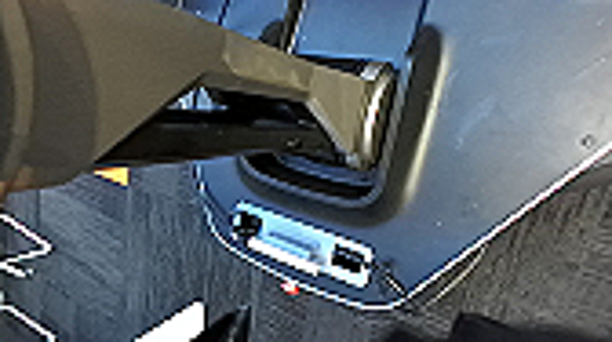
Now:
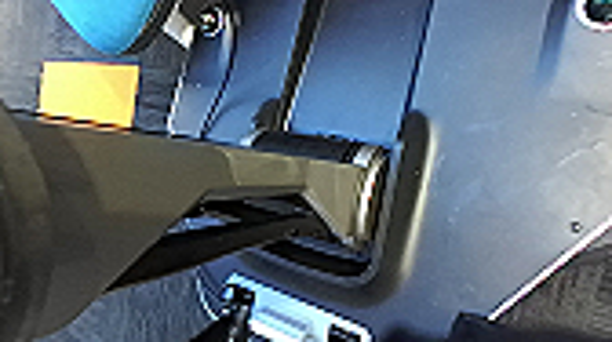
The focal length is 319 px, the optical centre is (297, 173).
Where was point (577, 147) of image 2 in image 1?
[600, 56]
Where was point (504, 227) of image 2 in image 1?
[514, 144]
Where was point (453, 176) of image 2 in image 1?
[464, 94]
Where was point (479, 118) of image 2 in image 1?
[496, 29]
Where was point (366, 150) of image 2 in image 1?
[373, 66]
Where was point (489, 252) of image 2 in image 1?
[496, 170]
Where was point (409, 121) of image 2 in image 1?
[421, 35]
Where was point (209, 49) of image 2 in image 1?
out of view
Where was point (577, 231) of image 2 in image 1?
[588, 146]
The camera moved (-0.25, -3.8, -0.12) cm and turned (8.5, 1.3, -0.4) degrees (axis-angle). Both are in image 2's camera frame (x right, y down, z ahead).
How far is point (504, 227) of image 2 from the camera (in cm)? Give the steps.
Match in image 1: (514, 144)
Lens distortion: small
Without the rotation = (514, 144) rotated by (-8.5, -1.3, 0.4) degrees = (503, 193)
Disparity in y = 193 - 227 = -34 px
Pixels from centre = 193 - 173 = 20 px
Depth = (focal length * move down - pixels from centre * move ahead) / disparity = (319 * (-3.8) - 20 * (-0.12)) / (-34) = (-1212.2 - (-2.4)) / (-34) = -1209.8 / (-34) = 35.6 cm
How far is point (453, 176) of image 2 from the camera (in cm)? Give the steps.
Match in image 1: (464, 94)
Lens distortion: small
Without the rotation = (464, 94) rotated by (-8.5, -1.3, 0.4) degrees = (451, 144)
Disparity in y = 144 - 176 = -32 px
Pixels from centre = 144 - 173 = -29 px
Depth = (focal length * move down - pixels from centre * move ahead) / disparity = (319 * (-3.8) - (-29) * (-0.12)) / (-32) = (-1212.2 - 3.48) / (-32) = -1215.68 / (-32) = 38.0 cm
